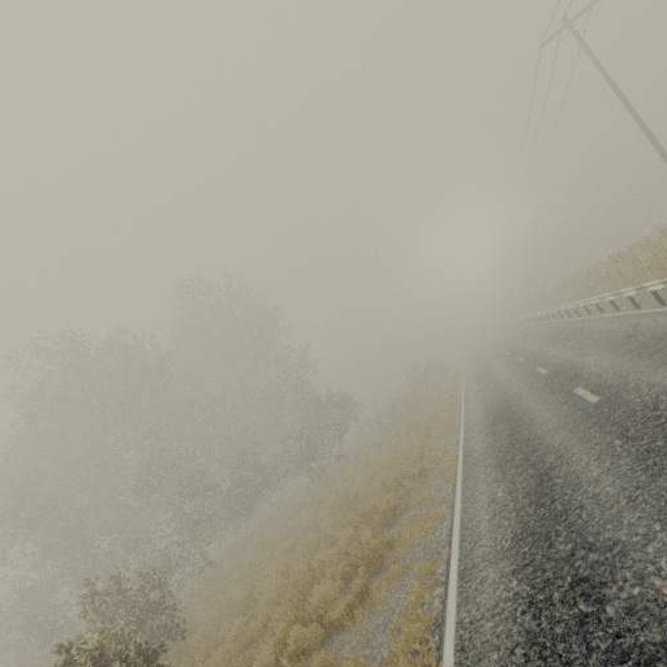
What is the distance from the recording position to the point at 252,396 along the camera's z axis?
3256 cm

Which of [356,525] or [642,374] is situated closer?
[642,374]

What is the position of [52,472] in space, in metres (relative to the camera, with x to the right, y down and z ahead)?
(-16.69, 8.44, 25.84)

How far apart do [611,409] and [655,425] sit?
163cm

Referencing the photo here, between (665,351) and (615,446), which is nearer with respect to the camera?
(615,446)

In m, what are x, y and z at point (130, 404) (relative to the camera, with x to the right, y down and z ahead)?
(-12.11, 4.41, 25.90)

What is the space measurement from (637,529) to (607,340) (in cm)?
994

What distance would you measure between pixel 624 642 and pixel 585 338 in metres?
13.9

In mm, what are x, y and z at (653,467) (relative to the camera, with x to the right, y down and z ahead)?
(4099, 1723, 4987)

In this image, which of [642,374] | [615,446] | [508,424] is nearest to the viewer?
[615,446]

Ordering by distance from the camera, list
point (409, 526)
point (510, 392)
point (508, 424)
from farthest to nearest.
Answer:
point (510, 392) → point (508, 424) → point (409, 526)

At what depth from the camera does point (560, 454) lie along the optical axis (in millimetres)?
7223

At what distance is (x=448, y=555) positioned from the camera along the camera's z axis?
23.1 ft

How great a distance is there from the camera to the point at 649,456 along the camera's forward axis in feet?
17.2

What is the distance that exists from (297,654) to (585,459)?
255 inches

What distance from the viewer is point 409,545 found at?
8821mm

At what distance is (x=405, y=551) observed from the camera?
845 centimetres

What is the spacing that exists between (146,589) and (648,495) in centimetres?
1631

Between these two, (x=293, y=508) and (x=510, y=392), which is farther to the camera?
(x=293, y=508)

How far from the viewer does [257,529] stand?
29.7m

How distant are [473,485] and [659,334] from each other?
5958 millimetres

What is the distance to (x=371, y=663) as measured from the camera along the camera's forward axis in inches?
230

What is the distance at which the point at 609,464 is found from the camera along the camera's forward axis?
5776 mm
